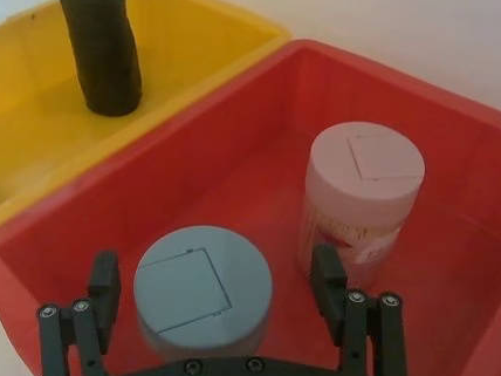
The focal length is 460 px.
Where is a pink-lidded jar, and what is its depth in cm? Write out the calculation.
Location: (359, 193)
Edges: (307, 176), (404, 222)
Span in the image = √((404 - 307)² + (222 - 176)²) = 107 px
Physical span ≈ 4.8 cm
Distance from the camera = focal length · physical span / span in the image = 460 · 4.8 / 107 = 20.6 cm
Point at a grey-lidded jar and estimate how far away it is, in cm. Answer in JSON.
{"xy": [203, 287], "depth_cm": 16.7}
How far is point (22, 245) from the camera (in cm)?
20.7
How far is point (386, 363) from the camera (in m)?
0.130
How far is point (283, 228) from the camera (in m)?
0.281
